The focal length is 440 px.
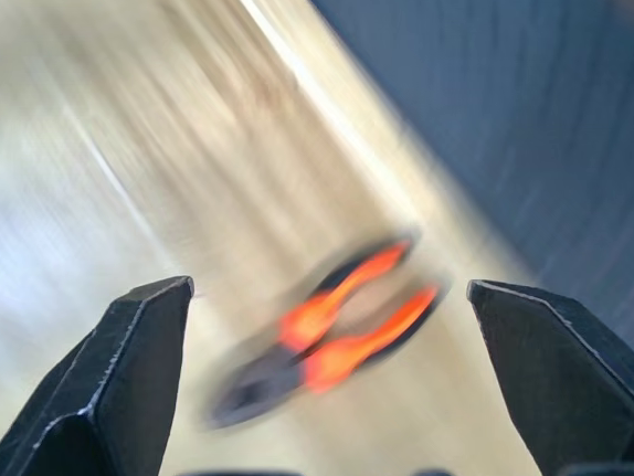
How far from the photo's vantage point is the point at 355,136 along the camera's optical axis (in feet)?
1.05

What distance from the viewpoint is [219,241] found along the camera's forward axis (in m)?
0.24

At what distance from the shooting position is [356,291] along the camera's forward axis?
0.878 ft

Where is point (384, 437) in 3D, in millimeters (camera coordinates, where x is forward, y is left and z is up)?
(242, -38, -112)

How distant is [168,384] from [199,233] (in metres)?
0.16

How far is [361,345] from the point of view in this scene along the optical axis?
25.3 cm

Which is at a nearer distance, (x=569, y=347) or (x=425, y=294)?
(x=569, y=347)

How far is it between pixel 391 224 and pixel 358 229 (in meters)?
0.03

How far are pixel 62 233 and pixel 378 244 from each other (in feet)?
0.61

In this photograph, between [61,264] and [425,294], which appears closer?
[61,264]

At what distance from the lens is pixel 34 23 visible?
236 mm

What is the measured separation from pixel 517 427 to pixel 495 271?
0.25 m

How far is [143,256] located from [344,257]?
119 mm

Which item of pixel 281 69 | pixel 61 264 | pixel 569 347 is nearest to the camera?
pixel 569 347

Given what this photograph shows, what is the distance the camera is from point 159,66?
26.4cm

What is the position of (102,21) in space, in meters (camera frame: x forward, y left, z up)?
(0.256, 0.130, 0.131)

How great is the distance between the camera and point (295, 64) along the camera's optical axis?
1.049ft

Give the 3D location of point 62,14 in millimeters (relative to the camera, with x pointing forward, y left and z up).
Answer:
(246, 149, 131)

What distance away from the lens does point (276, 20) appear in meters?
0.33

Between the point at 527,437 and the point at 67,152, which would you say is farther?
the point at 67,152

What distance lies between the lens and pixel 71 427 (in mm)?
55

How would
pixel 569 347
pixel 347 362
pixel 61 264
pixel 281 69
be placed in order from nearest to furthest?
pixel 569 347 → pixel 61 264 → pixel 347 362 → pixel 281 69

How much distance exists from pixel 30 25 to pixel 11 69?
0.03 meters
